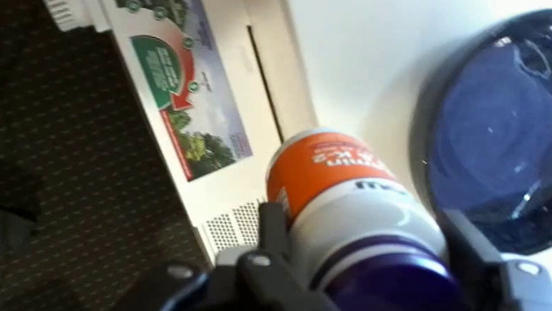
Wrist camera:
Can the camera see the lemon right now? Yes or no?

no

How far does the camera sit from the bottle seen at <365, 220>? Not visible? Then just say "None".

14.3 cm

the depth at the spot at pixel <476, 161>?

40.6 cm

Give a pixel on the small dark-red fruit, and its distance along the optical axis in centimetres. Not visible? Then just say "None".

None

